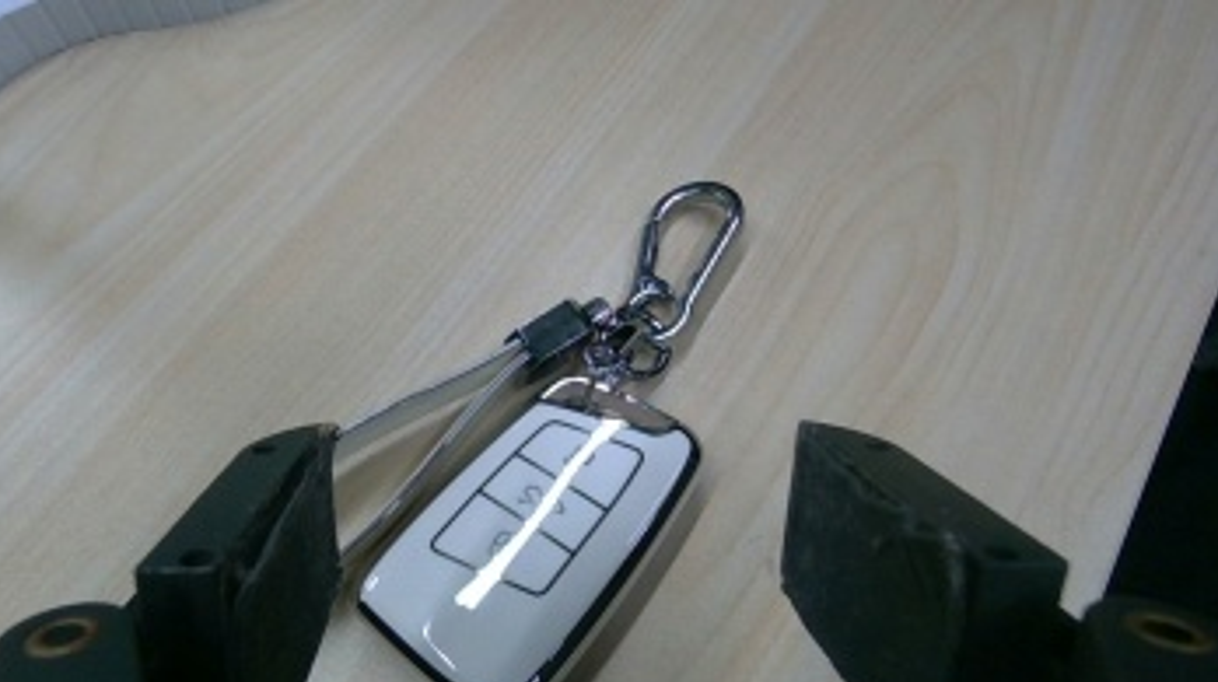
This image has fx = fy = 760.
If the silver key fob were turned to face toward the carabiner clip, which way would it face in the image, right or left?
right
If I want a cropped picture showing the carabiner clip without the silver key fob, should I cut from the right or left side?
left
